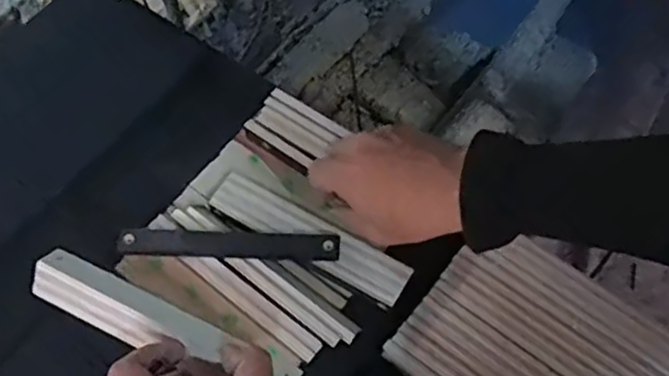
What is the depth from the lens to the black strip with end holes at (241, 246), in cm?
53.8
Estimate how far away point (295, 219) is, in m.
0.54
